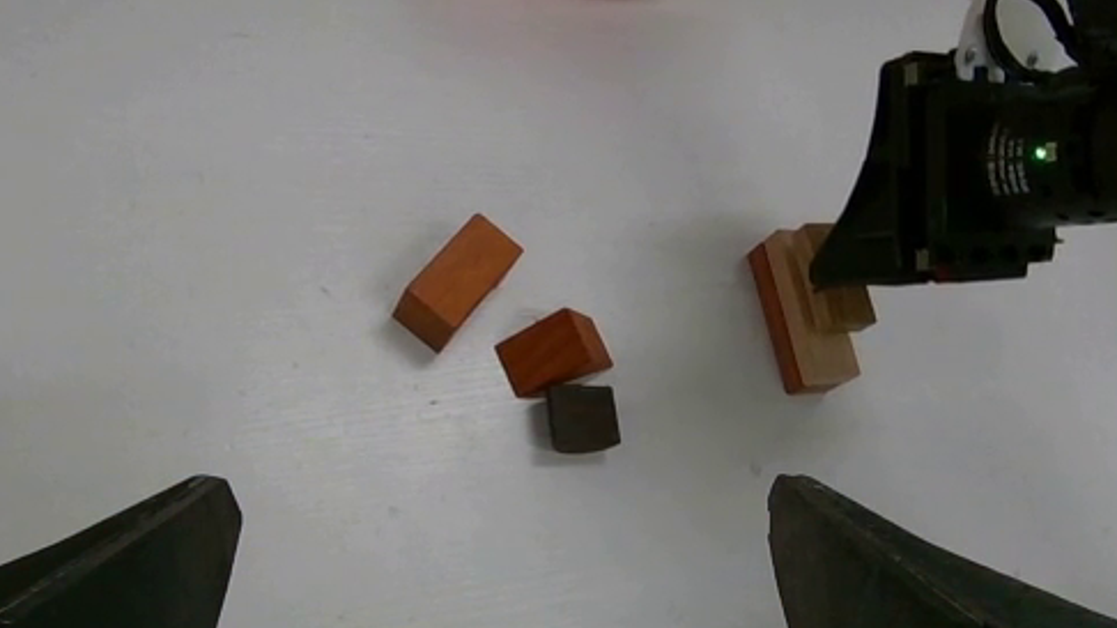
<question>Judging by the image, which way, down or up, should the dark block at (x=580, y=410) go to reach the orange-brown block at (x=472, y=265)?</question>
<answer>Up.</answer>
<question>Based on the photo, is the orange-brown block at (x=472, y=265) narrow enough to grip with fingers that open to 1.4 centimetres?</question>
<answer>No.</answer>
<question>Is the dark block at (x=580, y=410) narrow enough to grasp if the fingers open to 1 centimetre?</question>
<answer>No.</answer>
